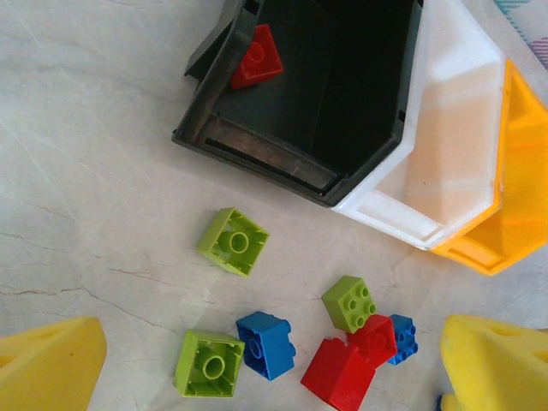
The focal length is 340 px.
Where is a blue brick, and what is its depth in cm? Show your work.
Location: (269, 353)
Edge pixels: (260, 312), (275, 378)
Span in the image = sqrt((275 - 260)^2 + (378 - 312)^2) = 68 px
Actual span ≈ 4.1 cm
Distance = focal length * actual span / span in the image = 340 * 4.1 / 68 = 20.5 cm
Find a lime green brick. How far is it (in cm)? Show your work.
Location: (348, 304)
Edge pixels: (338, 281), (361, 326)
Span in the image = sqrt((361 - 338)^2 + (326 - 281)^2) = 51 px
Actual span ≈ 3.8 cm
Distance = focal length * actual span / span in the image = 340 * 3.8 / 51 = 25.3 cm
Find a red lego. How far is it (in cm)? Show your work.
Location: (339, 374)
Edge pixels: (313, 360), (367, 389)
Span in the image = sqrt((367 - 313)^2 + (389 - 360)^2) = 61 px
Actual span ≈ 4.3 cm
Distance = focal length * actual span / span in the image = 340 * 4.3 / 61 = 24.0 cm
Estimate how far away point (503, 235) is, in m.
0.356
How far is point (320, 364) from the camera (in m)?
0.251
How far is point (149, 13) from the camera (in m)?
0.204
